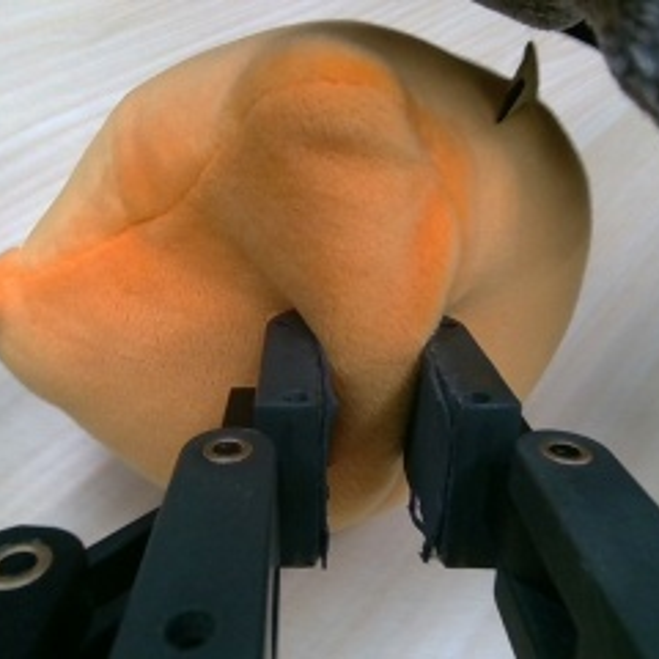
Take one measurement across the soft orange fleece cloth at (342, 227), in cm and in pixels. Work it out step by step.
Real size ≈ 10.4 cm
Edge pixels: (129, 462), (484, 72)
Size in the image = √((484 − 129)² + (462 − 72)²) = 527 px
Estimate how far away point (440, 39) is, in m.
0.352
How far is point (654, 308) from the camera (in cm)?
23.9
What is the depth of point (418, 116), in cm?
9.6
